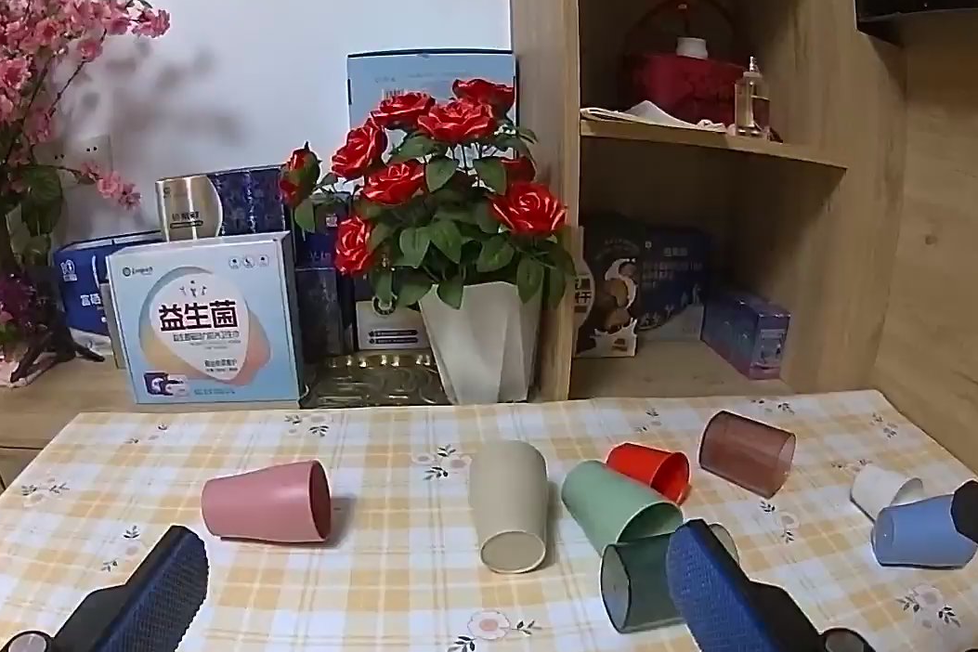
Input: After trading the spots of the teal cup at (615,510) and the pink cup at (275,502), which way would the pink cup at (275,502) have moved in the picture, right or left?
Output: right
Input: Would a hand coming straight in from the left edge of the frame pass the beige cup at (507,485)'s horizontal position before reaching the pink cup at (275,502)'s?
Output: no
